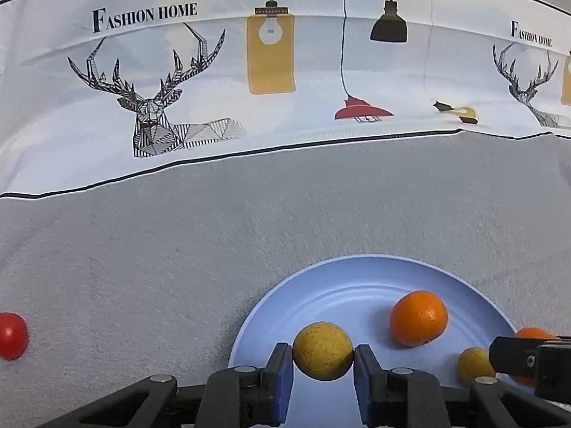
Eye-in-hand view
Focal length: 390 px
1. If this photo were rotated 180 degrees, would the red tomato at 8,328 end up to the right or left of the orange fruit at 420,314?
right
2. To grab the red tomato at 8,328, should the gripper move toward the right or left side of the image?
left
